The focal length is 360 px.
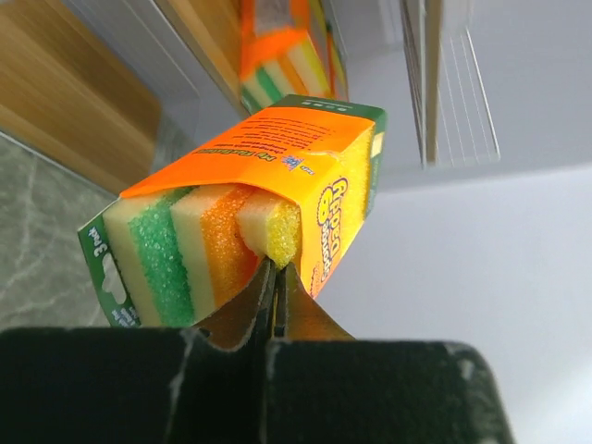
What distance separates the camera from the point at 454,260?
755 millimetres

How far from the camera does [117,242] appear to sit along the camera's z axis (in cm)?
13.7

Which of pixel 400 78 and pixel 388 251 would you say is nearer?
pixel 400 78

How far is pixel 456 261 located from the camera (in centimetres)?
75.2

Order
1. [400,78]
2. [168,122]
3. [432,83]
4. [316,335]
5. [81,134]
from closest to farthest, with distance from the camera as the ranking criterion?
[316,335], [432,83], [81,134], [400,78], [168,122]

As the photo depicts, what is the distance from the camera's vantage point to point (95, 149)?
0.458 meters

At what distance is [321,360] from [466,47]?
22.11 inches

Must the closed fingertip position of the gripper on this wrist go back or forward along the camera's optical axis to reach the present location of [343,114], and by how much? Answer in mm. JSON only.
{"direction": "forward", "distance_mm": 48}

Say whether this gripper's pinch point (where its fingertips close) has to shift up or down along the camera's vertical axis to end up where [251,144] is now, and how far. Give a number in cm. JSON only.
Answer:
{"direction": "up", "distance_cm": 5.4}

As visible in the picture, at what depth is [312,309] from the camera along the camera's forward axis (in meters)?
0.092

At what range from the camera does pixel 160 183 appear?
145mm

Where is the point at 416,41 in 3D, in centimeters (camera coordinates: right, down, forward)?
(9.9, -14.8, 29.0)

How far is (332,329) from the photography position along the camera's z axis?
0.263 ft

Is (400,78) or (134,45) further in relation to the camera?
(400,78)

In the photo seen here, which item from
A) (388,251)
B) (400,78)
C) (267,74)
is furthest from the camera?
(388,251)

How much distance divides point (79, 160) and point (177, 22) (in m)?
0.266

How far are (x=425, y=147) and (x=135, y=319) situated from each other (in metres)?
0.335

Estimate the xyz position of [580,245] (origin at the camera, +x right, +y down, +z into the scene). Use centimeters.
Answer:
(55.2, 4.1, 69.1)

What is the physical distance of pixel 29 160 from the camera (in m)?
0.386

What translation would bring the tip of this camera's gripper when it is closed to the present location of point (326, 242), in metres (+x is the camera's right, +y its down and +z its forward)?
(0.021, -0.009, 0.022)

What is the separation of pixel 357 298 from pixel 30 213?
0.606 m

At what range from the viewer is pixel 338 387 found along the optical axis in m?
0.031

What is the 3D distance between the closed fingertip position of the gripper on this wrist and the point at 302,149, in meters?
0.054

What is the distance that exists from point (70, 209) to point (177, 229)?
368 millimetres

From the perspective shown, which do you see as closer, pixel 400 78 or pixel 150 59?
pixel 150 59

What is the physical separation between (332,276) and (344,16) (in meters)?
0.527

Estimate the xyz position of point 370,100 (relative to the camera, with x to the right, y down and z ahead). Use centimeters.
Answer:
(12.7, -20.7, 60.3)
